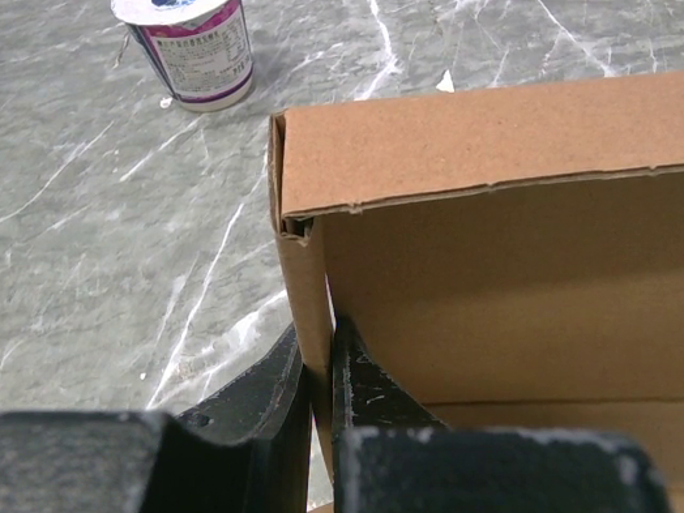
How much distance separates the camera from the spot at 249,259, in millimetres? About 247 mm.
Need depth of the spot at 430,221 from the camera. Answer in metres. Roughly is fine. About 0.12 m.
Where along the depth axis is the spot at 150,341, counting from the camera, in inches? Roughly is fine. About 9 in.
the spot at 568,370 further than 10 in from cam No.
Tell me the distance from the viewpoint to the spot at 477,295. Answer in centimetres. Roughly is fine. About 14 cm.
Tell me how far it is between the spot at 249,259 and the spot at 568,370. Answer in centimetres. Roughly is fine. About 15 cm.
